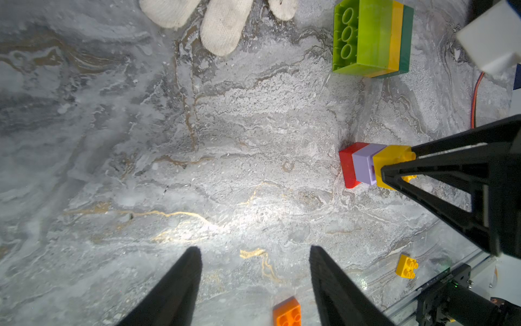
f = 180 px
Measured at the fingertips, my distance to the lime-yellow-dark green block located at (362, 17) is 0.218 metres.
Horizontally, the red lego brick located at (346, 154) is offset from the gripper to the right.
The approach-axis offset between the TCP and the red lego brick located at (346, 154) is 0.129 metres.
